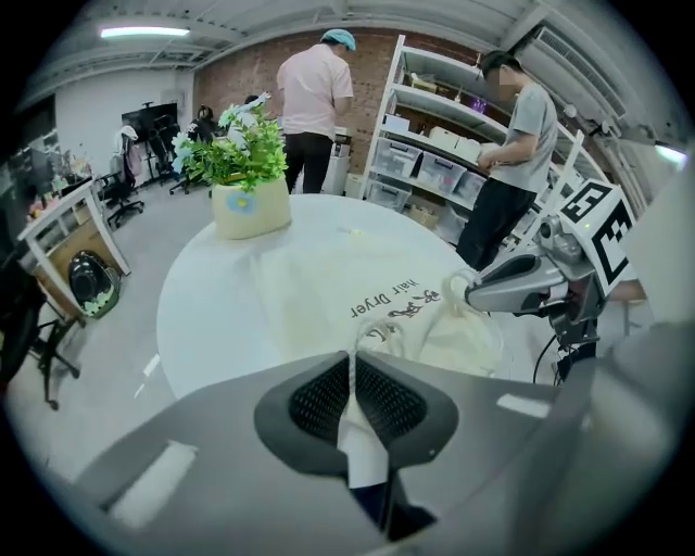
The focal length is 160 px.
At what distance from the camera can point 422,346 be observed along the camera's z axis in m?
0.140

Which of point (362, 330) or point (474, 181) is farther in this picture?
point (474, 181)

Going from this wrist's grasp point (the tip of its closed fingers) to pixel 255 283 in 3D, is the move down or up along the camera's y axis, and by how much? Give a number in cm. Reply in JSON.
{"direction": "up", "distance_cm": 4.0}

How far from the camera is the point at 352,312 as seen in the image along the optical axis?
165 mm

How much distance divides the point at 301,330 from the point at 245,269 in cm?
10.9

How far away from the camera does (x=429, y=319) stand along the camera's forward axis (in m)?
0.161

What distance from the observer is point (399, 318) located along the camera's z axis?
160 millimetres

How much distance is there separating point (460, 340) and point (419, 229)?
0.926 ft

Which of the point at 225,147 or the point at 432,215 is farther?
the point at 432,215

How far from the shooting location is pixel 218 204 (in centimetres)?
18.1

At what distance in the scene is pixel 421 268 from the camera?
0.793 ft

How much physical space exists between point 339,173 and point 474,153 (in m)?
1.527

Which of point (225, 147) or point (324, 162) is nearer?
point (225, 147)

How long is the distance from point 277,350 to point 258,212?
0.180m

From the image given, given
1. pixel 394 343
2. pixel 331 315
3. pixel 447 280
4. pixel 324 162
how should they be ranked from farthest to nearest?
pixel 324 162 → pixel 447 280 → pixel 331 315 → pixel 394 343

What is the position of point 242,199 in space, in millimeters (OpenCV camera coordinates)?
(-137, -92, 174)

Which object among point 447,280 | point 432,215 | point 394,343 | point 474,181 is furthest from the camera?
point 432,215

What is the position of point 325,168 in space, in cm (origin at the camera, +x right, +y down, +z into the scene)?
(-18.6, -73.4, 104.5)

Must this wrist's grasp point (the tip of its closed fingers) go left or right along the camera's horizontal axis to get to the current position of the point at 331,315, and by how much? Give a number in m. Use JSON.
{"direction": "left", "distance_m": 0.028}

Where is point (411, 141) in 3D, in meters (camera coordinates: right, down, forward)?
(0.602, -1.322, 1.348)

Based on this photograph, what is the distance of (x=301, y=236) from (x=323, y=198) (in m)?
0.189

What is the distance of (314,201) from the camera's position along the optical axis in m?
0.366

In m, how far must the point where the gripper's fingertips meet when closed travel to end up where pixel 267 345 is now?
0.083

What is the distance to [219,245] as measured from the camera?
0.664 ft

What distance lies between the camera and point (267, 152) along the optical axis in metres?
0.161

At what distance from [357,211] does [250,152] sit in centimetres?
25.3

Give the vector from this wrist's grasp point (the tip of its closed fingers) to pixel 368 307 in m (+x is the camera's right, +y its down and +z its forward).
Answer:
(0.010, -0.015, 0.061)
